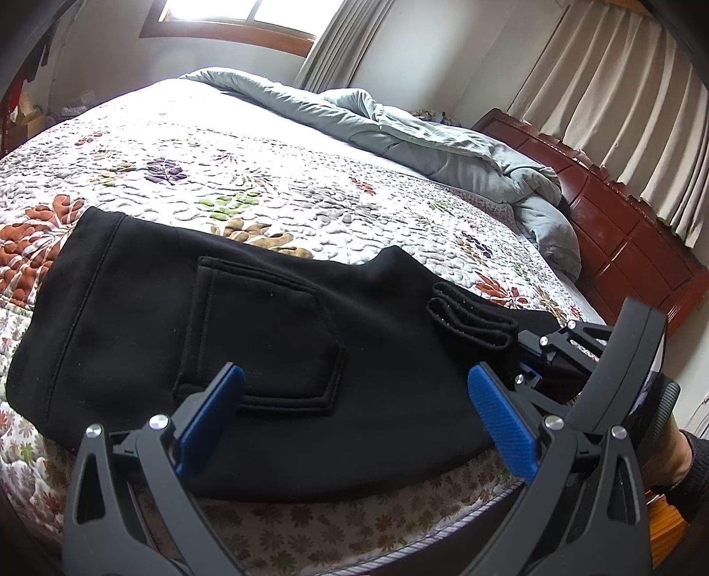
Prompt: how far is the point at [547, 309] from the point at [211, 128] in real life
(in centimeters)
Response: 92.7 cm

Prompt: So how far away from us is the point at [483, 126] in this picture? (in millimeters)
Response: 1630 mm

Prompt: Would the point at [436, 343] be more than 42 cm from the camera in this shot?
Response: no

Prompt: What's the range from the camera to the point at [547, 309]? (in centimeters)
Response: 48.3 cm

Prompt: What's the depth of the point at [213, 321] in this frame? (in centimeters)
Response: 14.6 cm

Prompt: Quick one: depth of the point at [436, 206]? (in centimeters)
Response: 67.5 cm

